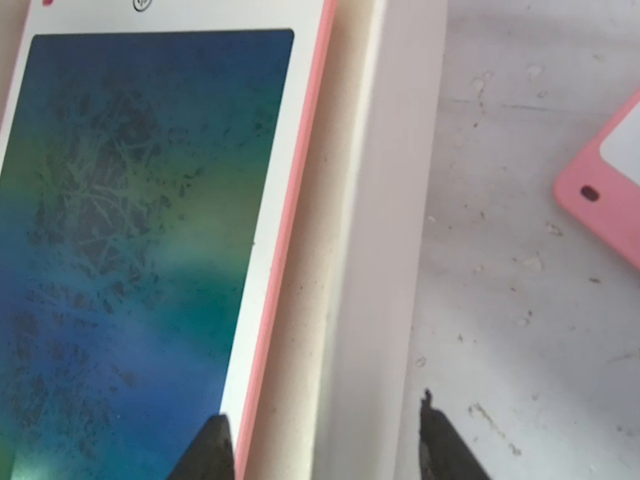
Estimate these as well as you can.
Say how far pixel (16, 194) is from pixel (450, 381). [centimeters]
Close to 21.2 centimeters.
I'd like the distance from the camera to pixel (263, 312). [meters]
It's 0.146 meters away.
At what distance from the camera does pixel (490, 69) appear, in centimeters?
Somewhere near 13.4 centimeters.
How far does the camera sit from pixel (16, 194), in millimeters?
Approximately 207 millimeters.
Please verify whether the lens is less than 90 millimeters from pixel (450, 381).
No
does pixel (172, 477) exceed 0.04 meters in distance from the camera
Yes
